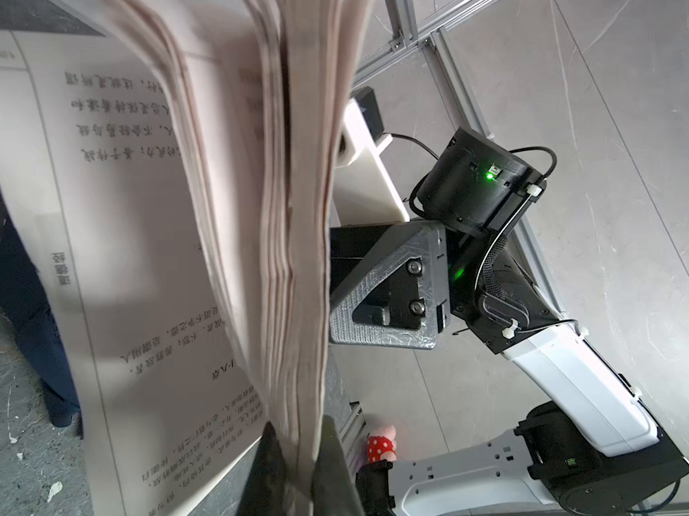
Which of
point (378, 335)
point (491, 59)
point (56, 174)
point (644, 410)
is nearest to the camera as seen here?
point (56, 174)

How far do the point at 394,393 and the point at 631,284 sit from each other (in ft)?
1.694

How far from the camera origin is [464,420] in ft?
2.609

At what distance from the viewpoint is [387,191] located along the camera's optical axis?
0.189m

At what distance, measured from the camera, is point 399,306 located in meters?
0.193

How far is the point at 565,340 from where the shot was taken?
303mm

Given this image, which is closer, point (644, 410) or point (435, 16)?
point (644, 410)

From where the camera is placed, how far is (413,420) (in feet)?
2.708

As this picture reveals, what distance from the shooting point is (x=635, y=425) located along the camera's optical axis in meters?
0.348

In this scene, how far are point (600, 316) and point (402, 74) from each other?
0.647m

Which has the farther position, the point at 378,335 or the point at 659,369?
the point at 659,369

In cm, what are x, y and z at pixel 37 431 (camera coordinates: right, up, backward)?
(-24.7, -13.1, -23.5)

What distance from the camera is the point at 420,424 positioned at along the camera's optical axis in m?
0.821

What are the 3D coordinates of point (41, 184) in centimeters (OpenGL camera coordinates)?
(-8.6, 2.0, -8.2)

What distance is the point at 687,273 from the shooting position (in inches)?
27.65

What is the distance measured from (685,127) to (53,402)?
1034 mm

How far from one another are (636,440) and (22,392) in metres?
0.544
